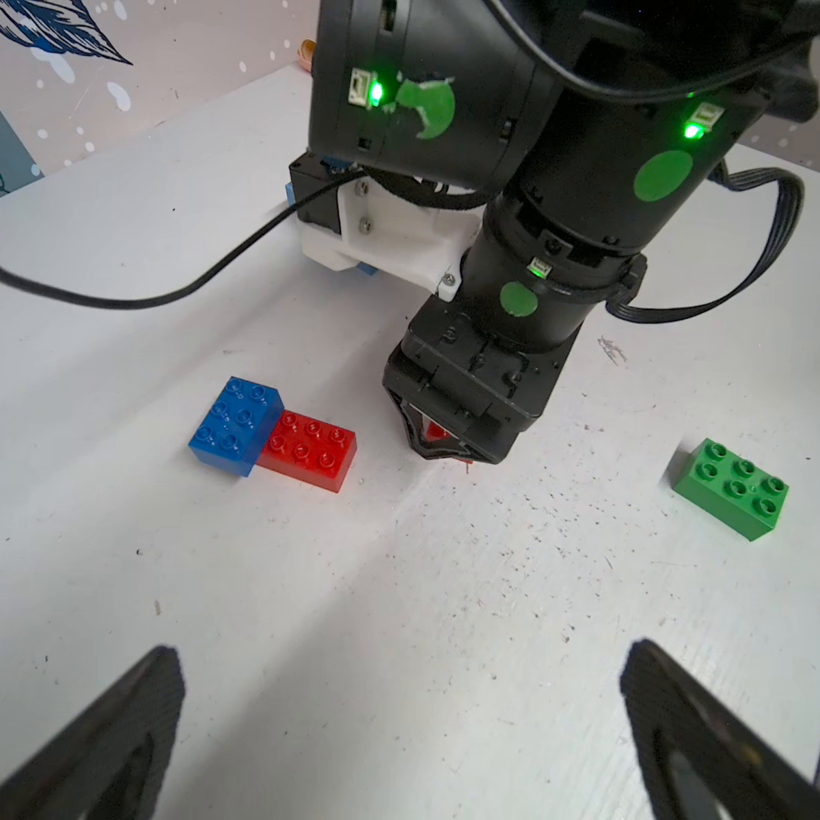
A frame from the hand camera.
<question>If I add a logo on one half, which half makes it overlap the joined blue brick @ (229, 439), right or left?</question>
<answer>left</answer>
<question>Would a gripper starting at the left edge of the image have less or more risk of hitting the joined blue brick @ (229, 439) than one at the right edge?</question>
<answer>more</answer>
